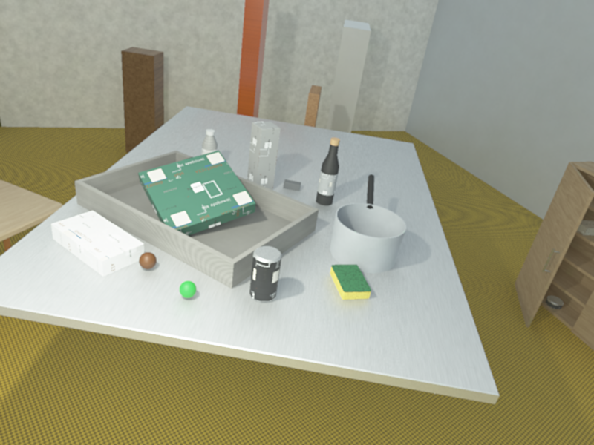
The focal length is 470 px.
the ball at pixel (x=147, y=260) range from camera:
1.14 meters
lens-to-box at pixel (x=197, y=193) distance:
1.36 meters
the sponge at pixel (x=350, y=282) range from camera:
1.19 meters
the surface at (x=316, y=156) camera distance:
2.02 meters
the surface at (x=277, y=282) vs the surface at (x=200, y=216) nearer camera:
the surface at (x=277, y=282)
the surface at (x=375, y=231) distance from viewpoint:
1.43 meters
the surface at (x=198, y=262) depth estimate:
1.18 meters
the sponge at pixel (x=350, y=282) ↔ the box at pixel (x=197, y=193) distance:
0.52 meters
